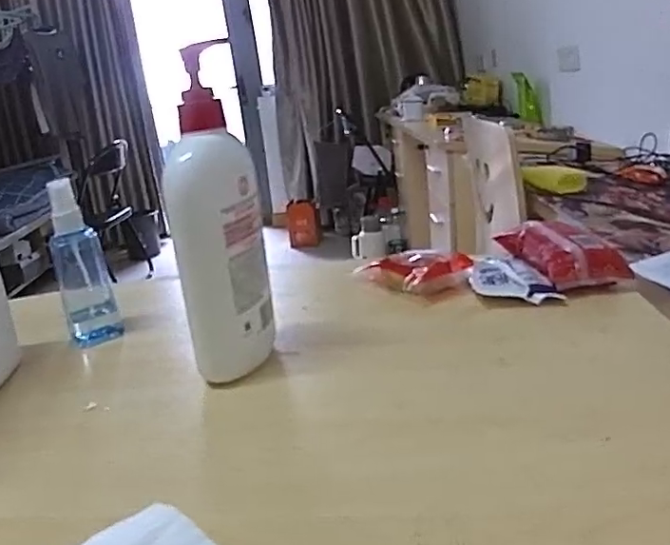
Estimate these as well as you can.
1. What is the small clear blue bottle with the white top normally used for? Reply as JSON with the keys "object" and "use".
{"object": "spray bottle", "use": "spraying liquid"}
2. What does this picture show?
A light wooden table in a cluttered room holds a white pump bottle with a red top, a blue spray bottle and some red packets, with a desk, a folding chair and curtains behind.
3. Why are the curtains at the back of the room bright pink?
The curtains aren't bright pink; they are a dull grey-brown.
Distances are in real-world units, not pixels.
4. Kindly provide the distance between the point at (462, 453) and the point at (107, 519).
6.5 inches
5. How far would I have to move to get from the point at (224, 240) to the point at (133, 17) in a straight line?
146.6 inches
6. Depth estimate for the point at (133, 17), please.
134.5 inches
